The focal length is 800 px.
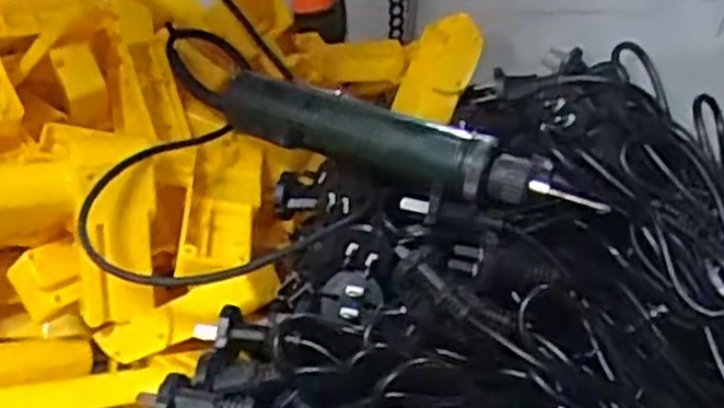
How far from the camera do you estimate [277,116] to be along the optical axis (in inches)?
22.10

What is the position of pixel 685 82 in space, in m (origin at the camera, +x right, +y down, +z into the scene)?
(0.280, -0.105, 0.702)

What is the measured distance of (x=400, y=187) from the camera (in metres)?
0.549

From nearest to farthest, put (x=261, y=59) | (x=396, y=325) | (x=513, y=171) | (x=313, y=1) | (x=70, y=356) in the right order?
(x=396, y=325) < (x=513, y=171) < (x=70, y=356) < (x=261, y=59) < (x=313, y=1)

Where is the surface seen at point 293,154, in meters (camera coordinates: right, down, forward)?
(-0.049, -0.035, 0.572)

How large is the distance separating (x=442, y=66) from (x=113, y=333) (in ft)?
1.131

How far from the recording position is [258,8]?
31.50 inches

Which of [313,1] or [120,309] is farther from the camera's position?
[313,1]

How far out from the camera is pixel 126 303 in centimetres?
52.0

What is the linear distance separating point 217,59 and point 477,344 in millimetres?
334

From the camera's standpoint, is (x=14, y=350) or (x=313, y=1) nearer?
(x=14, y=350)

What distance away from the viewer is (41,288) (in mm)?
532

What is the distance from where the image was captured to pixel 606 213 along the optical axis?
505 millimetres

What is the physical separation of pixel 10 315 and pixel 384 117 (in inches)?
12.63

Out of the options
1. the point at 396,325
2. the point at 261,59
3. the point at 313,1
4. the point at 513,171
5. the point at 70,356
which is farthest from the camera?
the point at 313,1

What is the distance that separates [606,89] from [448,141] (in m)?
0.163

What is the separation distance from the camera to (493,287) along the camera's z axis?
18.29 inches

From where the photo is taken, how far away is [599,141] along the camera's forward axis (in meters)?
0.552

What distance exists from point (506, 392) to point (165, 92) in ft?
1.162

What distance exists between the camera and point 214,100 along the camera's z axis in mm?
594

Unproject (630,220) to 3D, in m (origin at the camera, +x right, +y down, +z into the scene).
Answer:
(0.165, 0.010, 0.500)

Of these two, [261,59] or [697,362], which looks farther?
[261,59]

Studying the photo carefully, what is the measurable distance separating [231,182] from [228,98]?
6.2 cm
